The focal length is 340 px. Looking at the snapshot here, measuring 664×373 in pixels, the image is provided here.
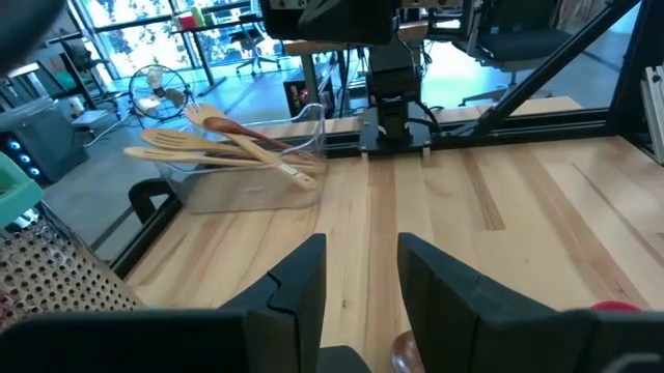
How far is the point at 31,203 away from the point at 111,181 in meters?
2.884

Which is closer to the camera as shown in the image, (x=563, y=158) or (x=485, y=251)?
(x=485, y=251)

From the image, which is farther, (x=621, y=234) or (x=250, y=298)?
(x=621, y=234)

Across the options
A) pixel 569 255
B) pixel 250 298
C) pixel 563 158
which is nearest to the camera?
pixel 250 298

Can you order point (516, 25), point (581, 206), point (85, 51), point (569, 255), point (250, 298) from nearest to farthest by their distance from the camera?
point (250, 298)
point (569, 255)
point (581, 206)
point (516, 25)
point (85, 51)

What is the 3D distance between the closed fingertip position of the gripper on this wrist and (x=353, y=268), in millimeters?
295

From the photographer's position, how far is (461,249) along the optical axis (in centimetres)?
39.3

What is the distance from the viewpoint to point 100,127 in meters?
3.565

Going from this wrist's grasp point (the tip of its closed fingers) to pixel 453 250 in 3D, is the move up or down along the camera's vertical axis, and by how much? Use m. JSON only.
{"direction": "down", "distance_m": 0.052}

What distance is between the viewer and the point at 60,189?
270.0cm

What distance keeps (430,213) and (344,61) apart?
2612 mm

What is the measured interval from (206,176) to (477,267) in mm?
395

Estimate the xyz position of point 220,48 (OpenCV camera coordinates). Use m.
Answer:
(-1.432, -1.787, 4.211)

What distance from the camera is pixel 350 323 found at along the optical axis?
33.4 cm

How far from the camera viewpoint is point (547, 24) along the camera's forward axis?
2341 mm

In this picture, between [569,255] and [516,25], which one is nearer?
[569,255]

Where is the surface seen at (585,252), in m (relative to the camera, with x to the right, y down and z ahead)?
(0.272, 0.068, 0.359)

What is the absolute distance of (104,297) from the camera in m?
0.282

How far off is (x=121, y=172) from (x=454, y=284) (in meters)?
3.254

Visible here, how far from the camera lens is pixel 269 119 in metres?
3.067

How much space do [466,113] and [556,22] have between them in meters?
2.297

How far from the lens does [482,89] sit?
2.780 meters

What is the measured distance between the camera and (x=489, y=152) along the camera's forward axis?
1.827ft

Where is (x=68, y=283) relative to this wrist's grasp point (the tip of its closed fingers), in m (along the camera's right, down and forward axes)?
(-0.215, 0.053, 0.147)

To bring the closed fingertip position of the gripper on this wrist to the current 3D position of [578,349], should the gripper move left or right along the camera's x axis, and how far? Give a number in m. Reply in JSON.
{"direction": "right", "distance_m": 0.018}

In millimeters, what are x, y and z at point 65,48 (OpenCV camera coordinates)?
(-2808, -1484, 3477)

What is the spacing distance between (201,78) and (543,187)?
4.610 metres
